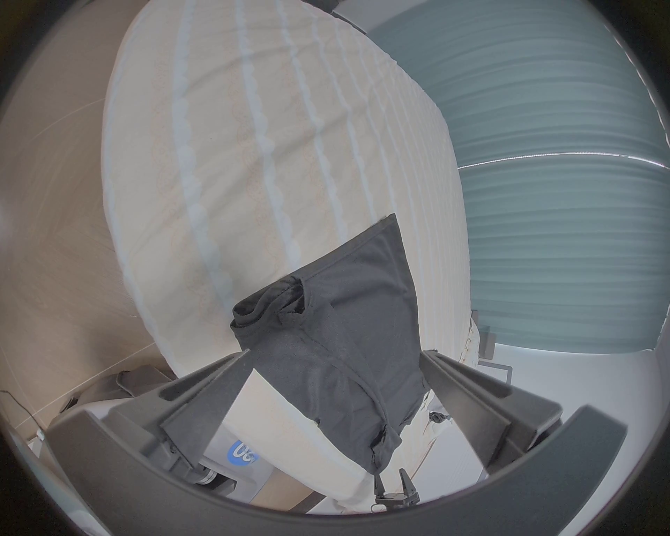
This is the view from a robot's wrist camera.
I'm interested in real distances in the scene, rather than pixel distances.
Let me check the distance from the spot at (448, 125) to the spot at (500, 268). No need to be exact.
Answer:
124 centimeters.
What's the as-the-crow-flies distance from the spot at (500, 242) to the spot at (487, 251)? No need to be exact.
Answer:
14 centimeters.
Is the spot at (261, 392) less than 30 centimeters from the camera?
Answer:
Yes.
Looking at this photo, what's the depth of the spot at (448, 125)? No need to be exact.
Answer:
103 centimeters.
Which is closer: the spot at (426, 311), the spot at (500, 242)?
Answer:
The spot at (426, 311).
